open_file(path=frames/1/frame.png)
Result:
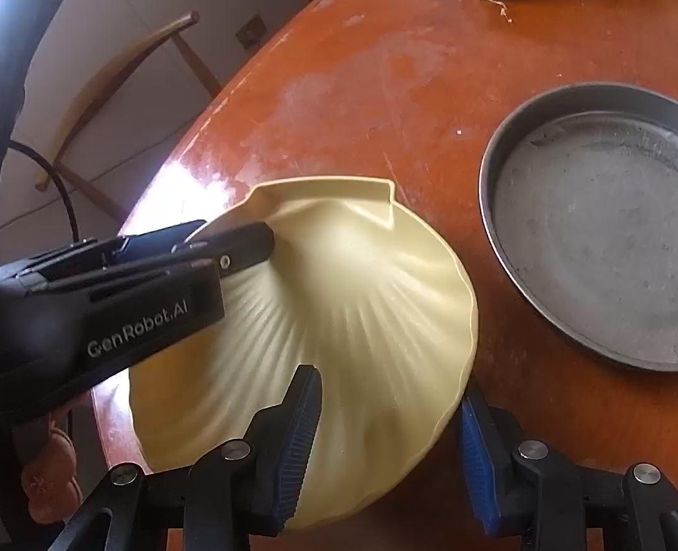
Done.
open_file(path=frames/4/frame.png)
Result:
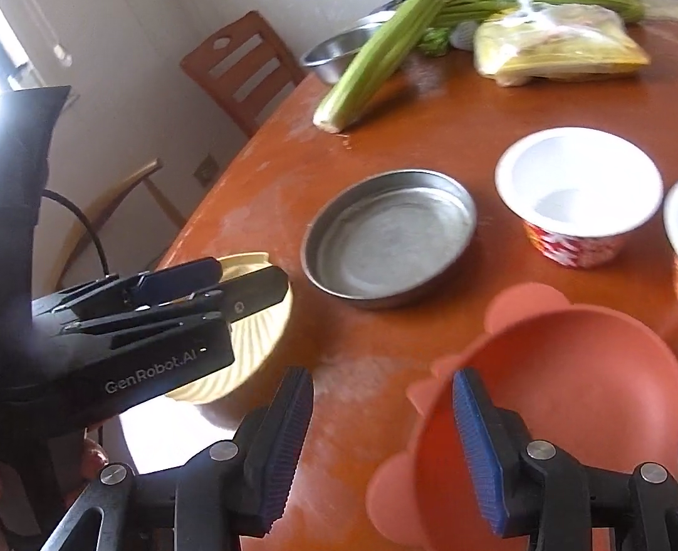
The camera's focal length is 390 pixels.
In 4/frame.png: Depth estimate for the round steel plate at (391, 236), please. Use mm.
311 millimeters
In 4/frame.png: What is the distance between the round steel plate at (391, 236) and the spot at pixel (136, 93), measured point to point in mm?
1143 millimeters
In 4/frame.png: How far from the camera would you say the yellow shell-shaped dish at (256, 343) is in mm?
291 millimeters
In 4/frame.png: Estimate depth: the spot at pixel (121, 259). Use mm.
1000 millimeters
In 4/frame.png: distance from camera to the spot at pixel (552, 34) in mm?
337 millimeters
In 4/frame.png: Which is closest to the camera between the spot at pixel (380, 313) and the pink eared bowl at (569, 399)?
The pink eared bowl at (569, 399)
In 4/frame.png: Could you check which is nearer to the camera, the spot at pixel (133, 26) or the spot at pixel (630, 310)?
The spot at pixel (630, 310)
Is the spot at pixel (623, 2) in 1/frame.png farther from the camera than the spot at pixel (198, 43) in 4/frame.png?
No
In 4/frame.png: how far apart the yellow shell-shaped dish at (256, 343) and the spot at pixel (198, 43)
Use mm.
1392 millimeters
